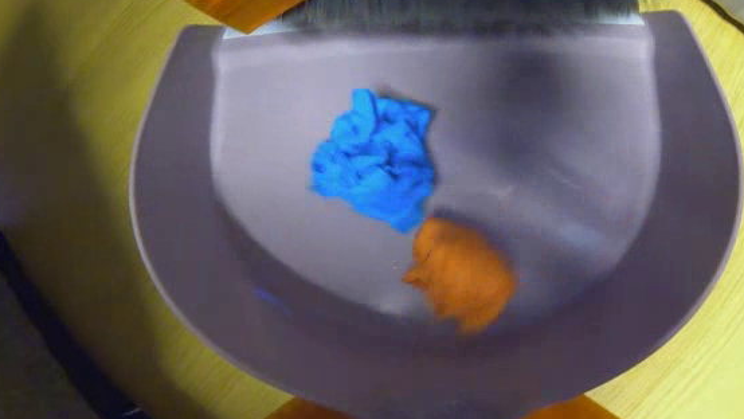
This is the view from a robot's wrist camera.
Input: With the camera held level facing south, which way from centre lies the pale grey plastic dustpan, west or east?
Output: west
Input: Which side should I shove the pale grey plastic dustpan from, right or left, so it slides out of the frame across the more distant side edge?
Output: right
